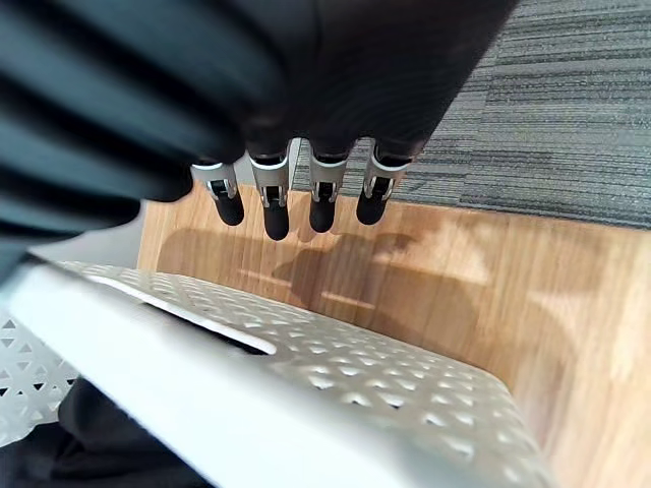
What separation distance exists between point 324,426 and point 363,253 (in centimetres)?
17.5

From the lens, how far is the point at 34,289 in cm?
12.4

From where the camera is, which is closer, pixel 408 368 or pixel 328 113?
pixel 328 113

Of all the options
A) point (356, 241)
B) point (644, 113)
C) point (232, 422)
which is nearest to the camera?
point (232, 422)

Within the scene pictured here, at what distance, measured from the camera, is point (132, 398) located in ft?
0.243

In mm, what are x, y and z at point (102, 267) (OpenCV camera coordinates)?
(-111, 5, 158)

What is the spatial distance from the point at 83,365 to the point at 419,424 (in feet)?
0.307

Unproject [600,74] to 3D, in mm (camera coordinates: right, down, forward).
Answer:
(595, -385, 631)

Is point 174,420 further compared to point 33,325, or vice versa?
point 33,325

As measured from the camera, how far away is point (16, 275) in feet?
0.437

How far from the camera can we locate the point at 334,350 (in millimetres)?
101

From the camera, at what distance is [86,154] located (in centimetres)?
6.3

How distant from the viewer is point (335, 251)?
239mm

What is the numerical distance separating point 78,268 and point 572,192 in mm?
836

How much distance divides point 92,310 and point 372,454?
0.094 metres

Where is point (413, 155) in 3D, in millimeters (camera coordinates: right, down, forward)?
(32, -35, 104)

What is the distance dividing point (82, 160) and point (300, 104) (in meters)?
0.047

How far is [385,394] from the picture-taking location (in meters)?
0.077

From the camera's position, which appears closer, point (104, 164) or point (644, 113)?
point (104, 164)

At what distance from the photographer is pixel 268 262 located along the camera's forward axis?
264 millimetres

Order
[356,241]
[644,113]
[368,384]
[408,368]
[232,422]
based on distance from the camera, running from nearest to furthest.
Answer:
[232,422] → [368,384] → [408,368] → [356,241] → [644,113]

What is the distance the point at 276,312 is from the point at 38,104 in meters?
0.113

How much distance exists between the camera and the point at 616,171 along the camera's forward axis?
612mm
